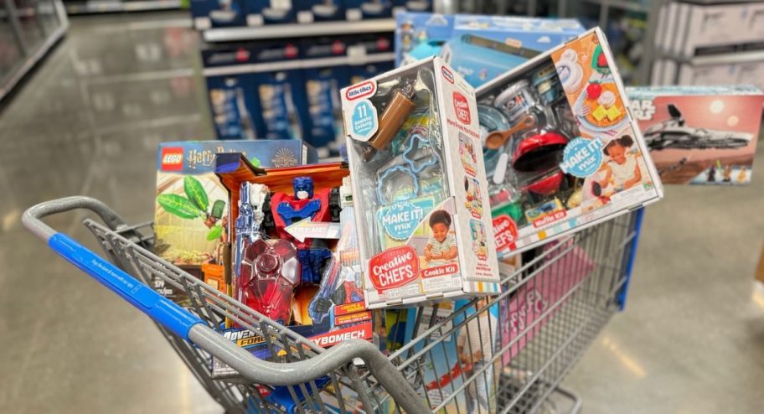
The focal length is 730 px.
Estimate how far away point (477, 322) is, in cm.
102.7
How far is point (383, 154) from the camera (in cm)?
103.3
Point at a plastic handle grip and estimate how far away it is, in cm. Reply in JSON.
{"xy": [125, 285], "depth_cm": 90.4}
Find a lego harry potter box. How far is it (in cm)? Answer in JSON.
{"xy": [206, 197], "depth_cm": 112.4}
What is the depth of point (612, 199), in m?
1.07
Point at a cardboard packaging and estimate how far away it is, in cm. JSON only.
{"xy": [419, 185], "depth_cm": 98.6}
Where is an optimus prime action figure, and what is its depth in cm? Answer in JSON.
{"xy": [286, 252], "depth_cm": 99.0}
